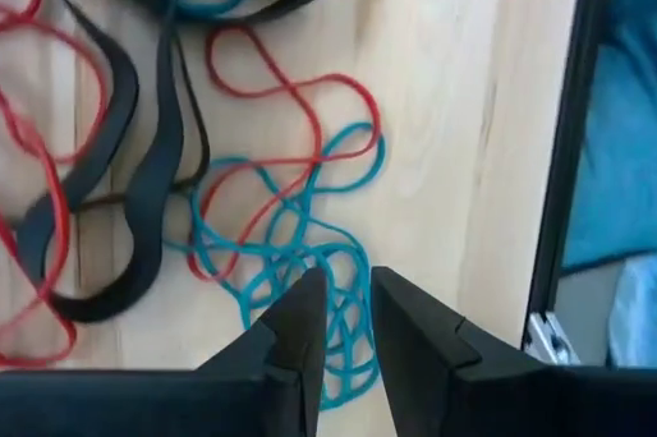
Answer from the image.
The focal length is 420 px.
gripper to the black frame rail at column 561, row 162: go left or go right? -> Right!
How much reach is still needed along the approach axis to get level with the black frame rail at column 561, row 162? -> 5.1 in in the pointing direction.
